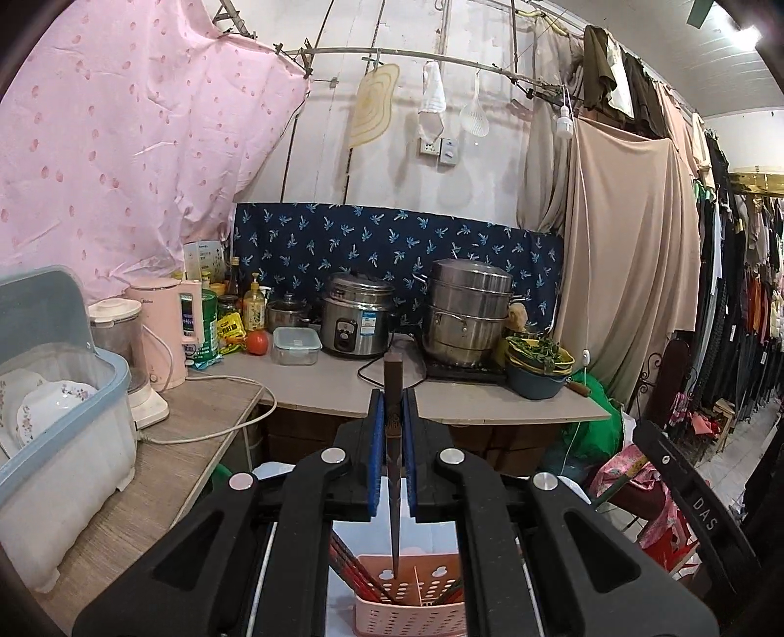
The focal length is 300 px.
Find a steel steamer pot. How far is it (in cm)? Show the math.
Position in the image: (469, 295)
Edges: (463, 259), (463, 366)
Span in pixels = 366 - 259 = 107 px
Actual span ≈ 34.0 cm
Depth = focal length * actual span / span in pixels = 300 * 34.0 / 107 = 95.3 cm
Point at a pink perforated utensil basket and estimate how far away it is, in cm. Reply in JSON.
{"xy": [434, 574], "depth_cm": 24.2}
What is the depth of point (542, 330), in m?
1.179
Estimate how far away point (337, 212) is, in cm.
114.1
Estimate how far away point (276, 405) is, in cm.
64.0
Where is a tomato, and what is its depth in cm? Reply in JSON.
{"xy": [257, 341], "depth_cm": 89.3}
